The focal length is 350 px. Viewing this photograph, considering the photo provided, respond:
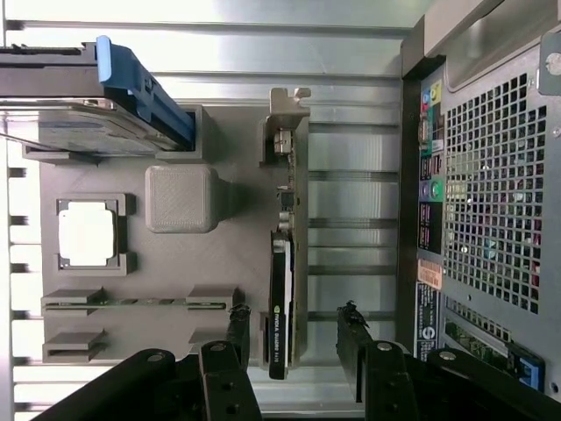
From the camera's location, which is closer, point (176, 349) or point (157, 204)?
point (157, 204)

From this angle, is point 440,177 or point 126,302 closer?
point 440,177

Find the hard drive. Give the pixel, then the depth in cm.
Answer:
[97, 96], 13.0 cm

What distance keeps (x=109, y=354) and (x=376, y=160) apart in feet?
0.90

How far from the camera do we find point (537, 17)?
15.0 cm

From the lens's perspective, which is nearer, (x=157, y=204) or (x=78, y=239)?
(x=157, y=204)

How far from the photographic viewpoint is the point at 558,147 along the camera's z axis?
139 millimetres

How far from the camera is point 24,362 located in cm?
29.2

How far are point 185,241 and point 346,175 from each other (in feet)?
0.47

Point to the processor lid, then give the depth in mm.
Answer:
(87, 233), 264 mm

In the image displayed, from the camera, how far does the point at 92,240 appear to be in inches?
10.40

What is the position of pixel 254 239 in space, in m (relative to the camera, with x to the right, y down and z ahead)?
(-0.021, 0.021, 0.284)

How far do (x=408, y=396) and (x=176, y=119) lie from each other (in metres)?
0.19

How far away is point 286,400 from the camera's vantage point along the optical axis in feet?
0.97

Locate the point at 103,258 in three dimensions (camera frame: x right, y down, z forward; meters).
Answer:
(-0.136, 0.034, 0.266)

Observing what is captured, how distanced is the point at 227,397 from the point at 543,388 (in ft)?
0.48

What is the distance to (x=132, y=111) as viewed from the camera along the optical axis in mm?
149

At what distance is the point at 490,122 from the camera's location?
187 mm

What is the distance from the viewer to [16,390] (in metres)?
0.29
